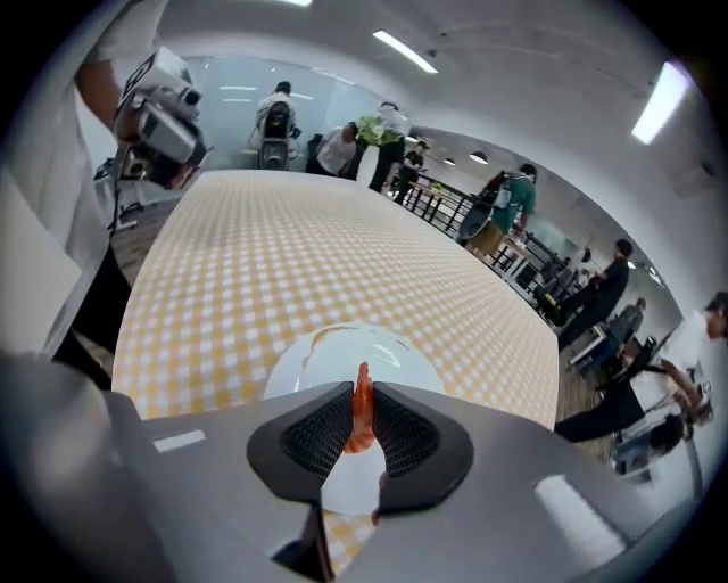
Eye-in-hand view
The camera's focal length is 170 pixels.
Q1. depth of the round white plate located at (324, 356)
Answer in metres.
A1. 0.159m

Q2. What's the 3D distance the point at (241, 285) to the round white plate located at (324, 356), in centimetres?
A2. 14.1cm

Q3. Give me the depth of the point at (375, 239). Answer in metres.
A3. 0.390m

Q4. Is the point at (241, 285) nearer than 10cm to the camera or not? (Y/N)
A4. N

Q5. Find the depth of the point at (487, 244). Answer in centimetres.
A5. 163.4cm

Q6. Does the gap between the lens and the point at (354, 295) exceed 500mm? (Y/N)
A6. N

